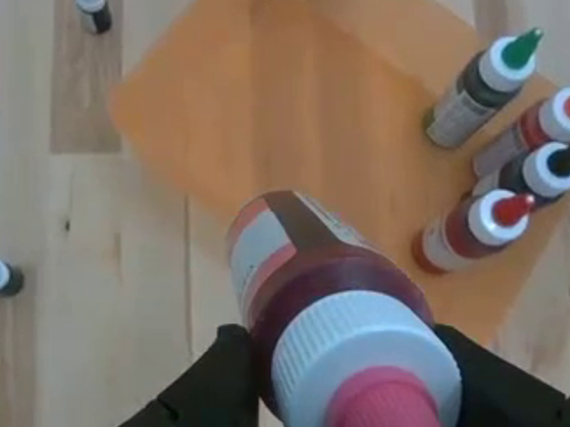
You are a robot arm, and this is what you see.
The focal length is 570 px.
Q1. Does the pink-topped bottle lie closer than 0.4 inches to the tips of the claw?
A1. no

